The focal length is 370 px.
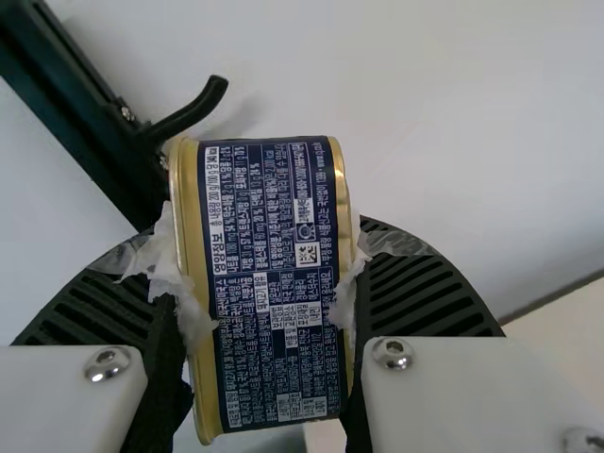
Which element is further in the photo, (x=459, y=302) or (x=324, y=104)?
(x=324, y=104)

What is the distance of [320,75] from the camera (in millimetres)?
310

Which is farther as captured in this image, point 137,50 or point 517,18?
point 517,18

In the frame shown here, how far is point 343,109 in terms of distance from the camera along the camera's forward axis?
327 millimetres

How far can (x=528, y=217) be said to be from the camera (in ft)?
1.374

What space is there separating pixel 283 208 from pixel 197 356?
4.7 cm

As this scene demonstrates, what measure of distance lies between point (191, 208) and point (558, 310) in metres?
0.449

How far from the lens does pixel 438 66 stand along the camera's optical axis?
325mm

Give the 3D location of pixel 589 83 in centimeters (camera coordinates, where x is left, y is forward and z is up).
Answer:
(-27.9, 35.5, 13.3)

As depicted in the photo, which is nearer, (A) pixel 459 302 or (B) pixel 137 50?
(A) pixel 459 302

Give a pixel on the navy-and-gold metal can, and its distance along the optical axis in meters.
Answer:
(269, 209), 0.099 meters

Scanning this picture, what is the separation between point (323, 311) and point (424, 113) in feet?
0.954

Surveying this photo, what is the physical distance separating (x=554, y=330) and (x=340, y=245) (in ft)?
1.314

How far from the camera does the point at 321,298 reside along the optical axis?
4.03 inches

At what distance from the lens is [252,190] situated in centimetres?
9.9

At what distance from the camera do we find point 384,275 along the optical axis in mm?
99

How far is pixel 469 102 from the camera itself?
0.344 metres

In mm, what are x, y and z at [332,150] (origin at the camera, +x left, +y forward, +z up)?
(-8, 102, 19)
